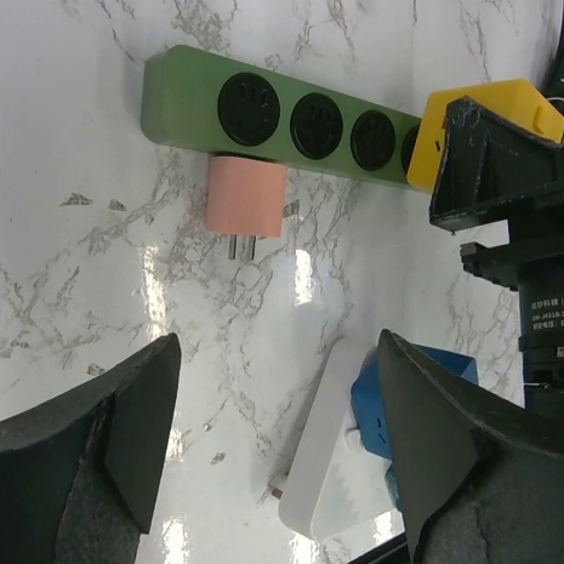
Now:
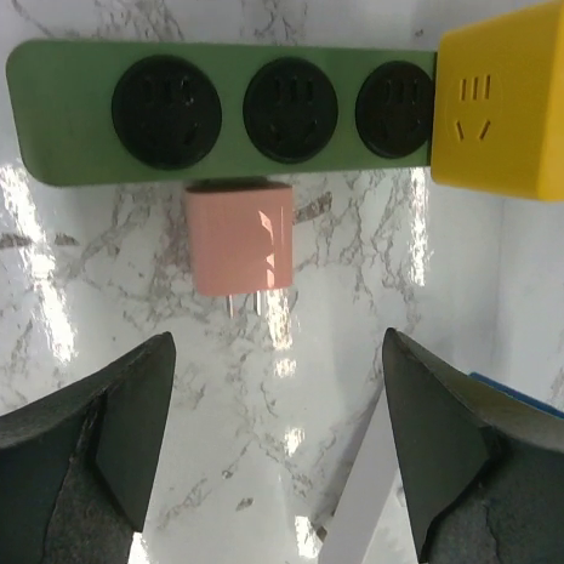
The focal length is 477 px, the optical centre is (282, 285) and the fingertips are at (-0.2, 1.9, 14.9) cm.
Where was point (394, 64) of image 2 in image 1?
[375, 112]
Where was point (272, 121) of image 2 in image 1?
[306, 129]
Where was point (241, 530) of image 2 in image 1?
[214, 485]
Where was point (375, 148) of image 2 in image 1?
[359, 160]
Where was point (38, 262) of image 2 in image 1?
[93, 219]
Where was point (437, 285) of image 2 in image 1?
[365, 282]
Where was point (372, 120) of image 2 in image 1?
[360, 142]
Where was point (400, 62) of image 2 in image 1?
[378, 111]
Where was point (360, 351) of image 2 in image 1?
[312, 327]
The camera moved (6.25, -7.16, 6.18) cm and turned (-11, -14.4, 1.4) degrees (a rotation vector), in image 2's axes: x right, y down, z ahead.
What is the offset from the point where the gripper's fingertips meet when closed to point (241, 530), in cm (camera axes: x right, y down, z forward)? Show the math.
Same point in image 1: (214, 485)
Lens distortion: small
Without the rotation = (214, 485) rotated by (11, 14.4, -1.4) degrees = (339, 384)
Disparity in y = 384 − 530 = -146 px
Pixels from centre = 384 − 285 = 99 px
Depth = (focal length × move down − pixels from centre × move ahead) ÷ disparity = (477 × (-7.16) − 99 × 6.18) ÷ (-146) = (-3415.32 − 611.82) ÷ (-146) = -4027.14 ÷ (-146) = 27.6 cm
Right of the camera = (x − centre x) × depth ÷ focal length = (241 − 282) × 27.6 ÷ 477 = -2.4 cm
Down from the camera = (y − centre y) × depth ÷ focal length = (530 − 285) × 27.6 ÷ 477 = 14.2 cm
From the fingertips = (right, down, depth) − fingertips = (-2.4, 14.2, 27.6) − (-0.2, 1.9, 14.9) = (-2.2, 12.3, 12.7) cm
Is that point where the fingertips would close? no
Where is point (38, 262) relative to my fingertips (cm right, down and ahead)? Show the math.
Same point in image 1: (93, 219)
Lens distortion: small
Without the rotation = (93, 219) rotated by (11, 14.4, -1.4) degrees = (214, 132)
Disparity in x = 214 − 38 = 176 px
Pixels from centre = 214 − 282 = -68 px
Depth = (focal length × move right − pixels from centre × move ahead) ÷ disparity = (477 × 6.25 − (-68) × 6.18) ÷ 176 = (2981.25 − (-420.24)) ÷ 176 = 3401.49 ÷ 176 = 19.3 cm
Right of the camera = (x − centre x) × depth ÷ focal length = (38 − 282) × 19.3 ÷ 477 = -9.9 cm
Down from the camera = (y − centre y) × depth ÷ focal length = (262 − 285) × 19.3 ÷ 477 = -0.9 cm
From the fingertips = (right, down, depth) − fingertips = (-9.9, -0.9, 19.3) − (-0.2, 1.9, 14.9) = (-9.7, -2.8, 4.4) cm
Is that point where the fingertips would close? no
